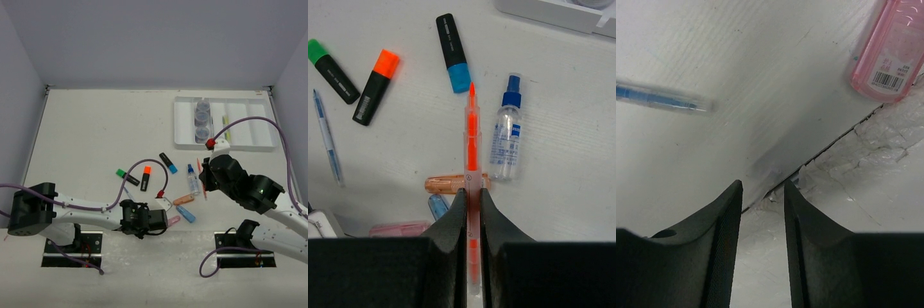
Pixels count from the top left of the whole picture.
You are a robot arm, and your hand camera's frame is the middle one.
How far is the thin orange pen located at (471, 135) from me, looking through this camera (inches)?
Answer:
5.2 inches
Which is farther away in this picture, the point at (325, 83) or the small blue-capped bottle located at (506, 144)?
Answer:
The point at (325, 83)
the depth at the point at (434, 266) (inches)?
Answer:
1.6 inches
If I'm looking through this camera, how far away is the point at (327, 202) (inches)?
Answer:
14.5 inches
Determine whether the point at (462, 130) is positioned at a distance of less than 7.6 inches from the camera.
Answer:
No
Please determine how far apart the point at (599, 126) and the point at (434, 266) are. Use inches.
Answer:
12.4 inches
what is distance of the point at (613, 51) to the camera
Use inches.
Answer:
11.8 inches
